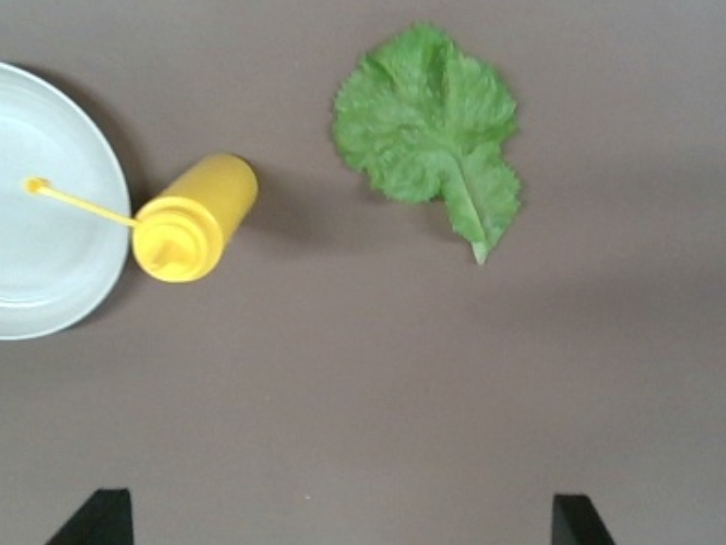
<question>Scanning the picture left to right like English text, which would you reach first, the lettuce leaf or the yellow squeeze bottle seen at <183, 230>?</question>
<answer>The yellow squeeze bottle.</answer>
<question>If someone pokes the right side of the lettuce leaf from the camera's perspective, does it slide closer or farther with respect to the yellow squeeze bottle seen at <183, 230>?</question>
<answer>Closer.</answer>
